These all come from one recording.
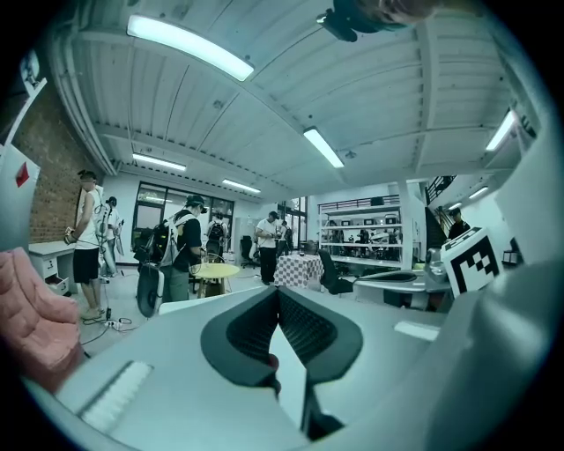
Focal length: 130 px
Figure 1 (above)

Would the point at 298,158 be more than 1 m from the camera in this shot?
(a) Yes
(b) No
a

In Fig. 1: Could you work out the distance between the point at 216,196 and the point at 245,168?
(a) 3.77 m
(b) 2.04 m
b

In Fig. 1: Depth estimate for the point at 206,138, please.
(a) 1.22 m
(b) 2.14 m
b

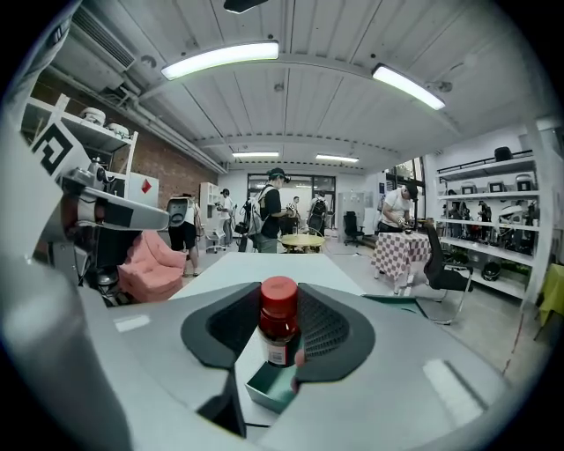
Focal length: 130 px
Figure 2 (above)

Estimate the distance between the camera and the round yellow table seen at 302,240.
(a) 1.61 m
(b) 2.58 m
a

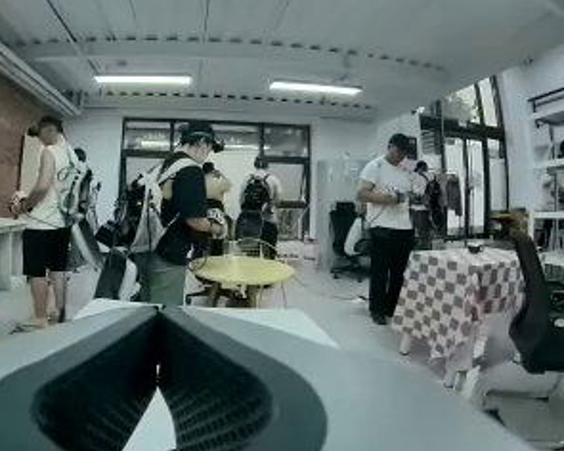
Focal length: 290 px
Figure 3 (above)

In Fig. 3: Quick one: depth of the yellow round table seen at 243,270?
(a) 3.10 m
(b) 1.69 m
b

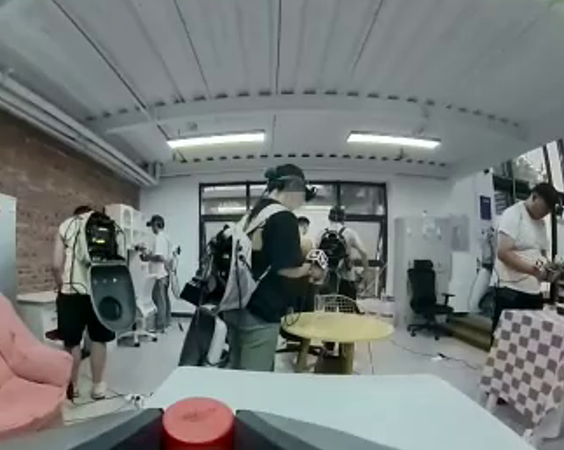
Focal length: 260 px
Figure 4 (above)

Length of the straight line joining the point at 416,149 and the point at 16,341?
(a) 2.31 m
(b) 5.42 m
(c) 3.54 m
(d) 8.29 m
b

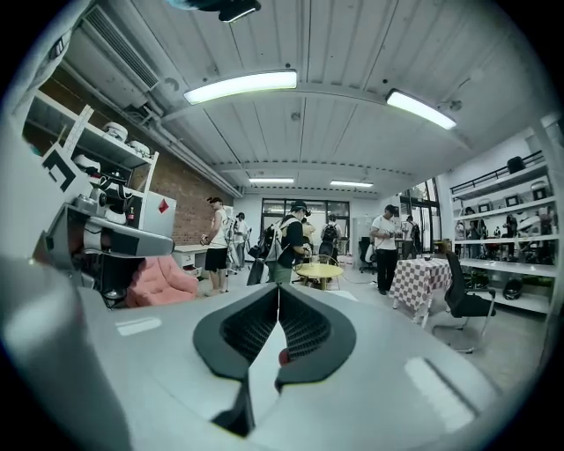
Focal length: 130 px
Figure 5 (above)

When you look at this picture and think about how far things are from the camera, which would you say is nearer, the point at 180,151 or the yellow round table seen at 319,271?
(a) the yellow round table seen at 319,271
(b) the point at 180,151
a

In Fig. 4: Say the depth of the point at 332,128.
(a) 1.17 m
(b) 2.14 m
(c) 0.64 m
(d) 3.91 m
d

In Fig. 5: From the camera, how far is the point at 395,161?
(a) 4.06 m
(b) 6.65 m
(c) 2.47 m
c

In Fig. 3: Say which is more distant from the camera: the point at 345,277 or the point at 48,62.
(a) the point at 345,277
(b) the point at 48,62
a

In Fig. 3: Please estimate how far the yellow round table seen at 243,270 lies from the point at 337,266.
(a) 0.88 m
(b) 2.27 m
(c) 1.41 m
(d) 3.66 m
d

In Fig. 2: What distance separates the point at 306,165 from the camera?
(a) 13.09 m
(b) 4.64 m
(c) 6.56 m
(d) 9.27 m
b

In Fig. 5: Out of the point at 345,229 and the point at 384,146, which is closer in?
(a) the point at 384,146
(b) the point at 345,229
a

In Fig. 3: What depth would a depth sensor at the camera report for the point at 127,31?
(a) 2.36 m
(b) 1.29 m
a

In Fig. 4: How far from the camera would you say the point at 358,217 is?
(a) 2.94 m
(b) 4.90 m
b

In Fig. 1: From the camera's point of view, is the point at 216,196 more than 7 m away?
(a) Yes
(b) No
b

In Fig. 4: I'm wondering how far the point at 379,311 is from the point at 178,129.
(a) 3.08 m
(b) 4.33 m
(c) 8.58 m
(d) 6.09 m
b

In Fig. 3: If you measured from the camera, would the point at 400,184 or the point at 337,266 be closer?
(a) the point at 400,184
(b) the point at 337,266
a

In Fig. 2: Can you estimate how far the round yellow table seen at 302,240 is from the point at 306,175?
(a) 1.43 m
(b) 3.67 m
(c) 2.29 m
b

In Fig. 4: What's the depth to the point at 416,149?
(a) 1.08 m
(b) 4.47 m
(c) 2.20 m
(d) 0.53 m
b

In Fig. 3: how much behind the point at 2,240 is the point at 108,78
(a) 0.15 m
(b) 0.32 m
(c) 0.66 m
c

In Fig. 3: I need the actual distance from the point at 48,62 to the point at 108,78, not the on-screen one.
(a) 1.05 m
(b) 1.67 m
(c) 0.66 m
a

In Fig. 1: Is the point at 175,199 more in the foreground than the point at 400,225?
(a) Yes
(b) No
b

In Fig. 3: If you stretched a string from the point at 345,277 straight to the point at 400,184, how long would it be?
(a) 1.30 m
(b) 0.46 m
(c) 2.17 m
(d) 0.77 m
c

